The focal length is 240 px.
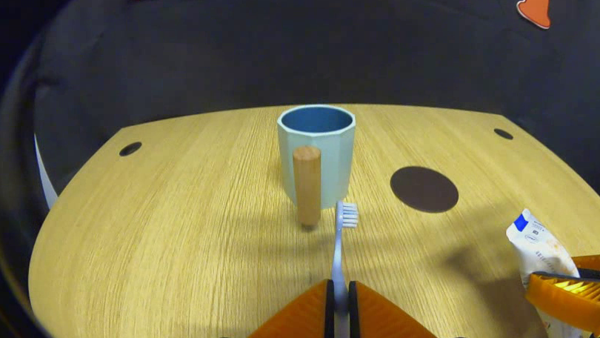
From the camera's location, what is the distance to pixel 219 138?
44.7 cm

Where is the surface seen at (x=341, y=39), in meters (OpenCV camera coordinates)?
(0.068, -0.285, 0.389)

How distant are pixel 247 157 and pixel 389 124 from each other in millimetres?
284

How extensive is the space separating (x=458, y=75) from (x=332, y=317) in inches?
22.98

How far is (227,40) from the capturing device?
0.39m

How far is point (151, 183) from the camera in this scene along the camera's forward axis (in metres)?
0.37

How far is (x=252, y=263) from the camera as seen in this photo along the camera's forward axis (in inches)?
9.44

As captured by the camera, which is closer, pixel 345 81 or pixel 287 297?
pixel 287 297

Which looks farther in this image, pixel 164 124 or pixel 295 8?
pixel 164 124

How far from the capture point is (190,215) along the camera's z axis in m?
0.31

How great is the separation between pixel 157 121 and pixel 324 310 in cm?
64.2

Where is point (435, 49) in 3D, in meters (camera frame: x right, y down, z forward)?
(0.273, -0.299, 0.383)

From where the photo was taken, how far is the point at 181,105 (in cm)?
49.0

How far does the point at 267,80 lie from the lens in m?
0.46

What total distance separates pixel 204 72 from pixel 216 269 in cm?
42.3

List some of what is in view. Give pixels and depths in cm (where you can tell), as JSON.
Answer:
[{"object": "wooden handle", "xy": [306, 184]}, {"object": "dark round coaster", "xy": [424, 189]}, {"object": "white toothbrush", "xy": [339, 280], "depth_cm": 14.4}, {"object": "pale blue cup", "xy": [316, 153]}, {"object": "wooden desktop", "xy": [178, 247], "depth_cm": 26.5}]

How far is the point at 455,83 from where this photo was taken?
0.44 m
